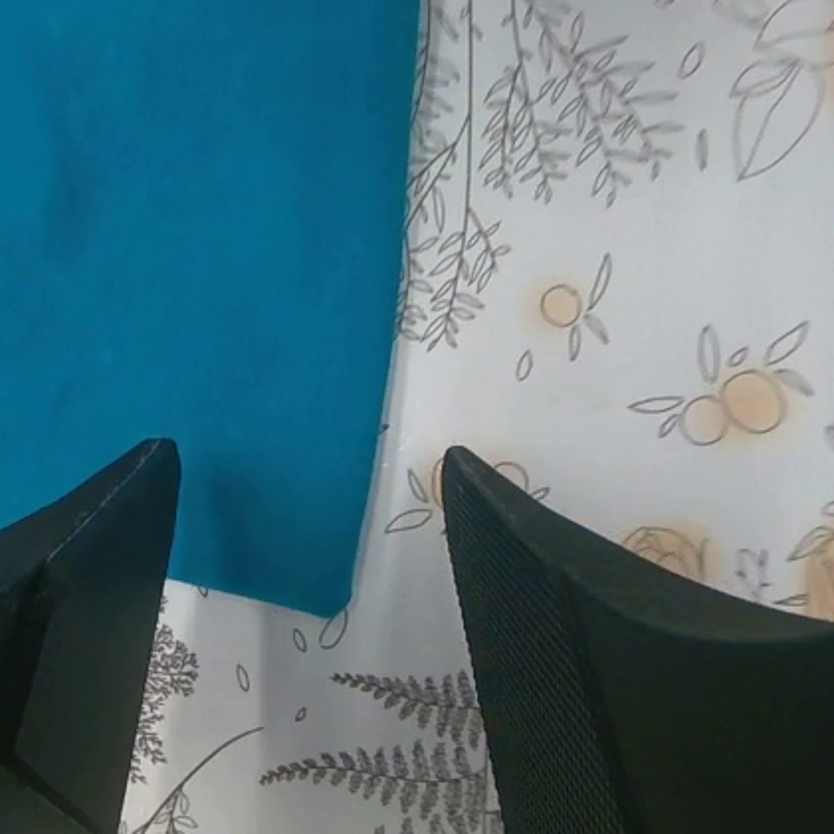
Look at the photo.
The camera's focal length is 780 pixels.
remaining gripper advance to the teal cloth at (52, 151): 6.2 cm
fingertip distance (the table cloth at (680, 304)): 8.3 cm
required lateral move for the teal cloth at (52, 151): left
